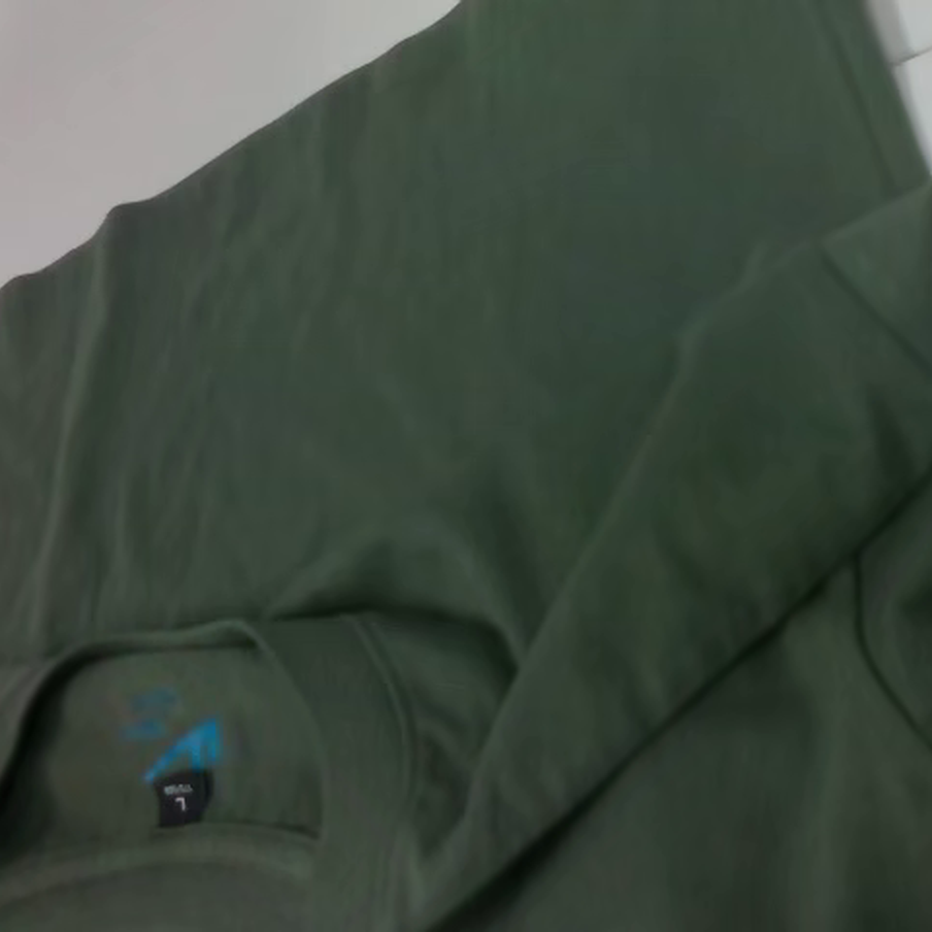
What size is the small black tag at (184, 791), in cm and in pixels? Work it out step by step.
Real size ~ 1.5 cm
Edges: (181, 769), (189, 823)
Apparent size = sqrt((189 - 181)**2 + (823 - 769)**2) = 55 px
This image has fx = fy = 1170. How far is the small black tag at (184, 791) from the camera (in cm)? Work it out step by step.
Distance = focal length * real size / apparent size = 1170 * 1.5 / 55 = 31.9 cm
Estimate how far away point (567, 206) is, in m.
0.349
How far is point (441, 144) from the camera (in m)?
0.403
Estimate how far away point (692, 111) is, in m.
0.338
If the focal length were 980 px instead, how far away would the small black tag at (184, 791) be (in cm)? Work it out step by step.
Distance = focal length * real size / apparent size = 980 * 1.5 / 55 = 26.7 cm
